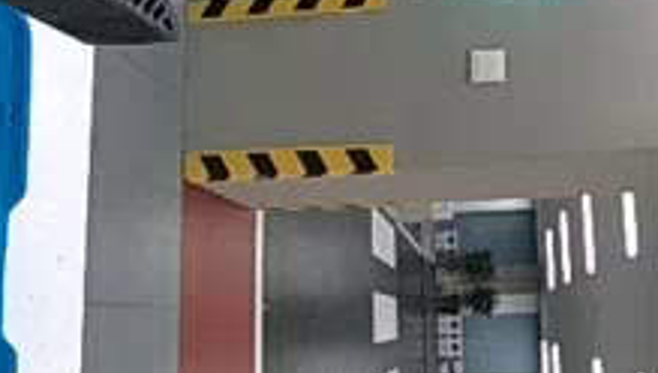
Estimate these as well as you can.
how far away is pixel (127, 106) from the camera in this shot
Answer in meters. 2.181 m
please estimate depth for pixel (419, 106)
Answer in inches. 92.9 in
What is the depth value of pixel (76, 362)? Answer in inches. 22.2 in
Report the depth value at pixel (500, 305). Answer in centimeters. 790.0 cm
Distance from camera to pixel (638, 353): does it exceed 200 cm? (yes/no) yes
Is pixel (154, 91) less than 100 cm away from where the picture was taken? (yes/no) no
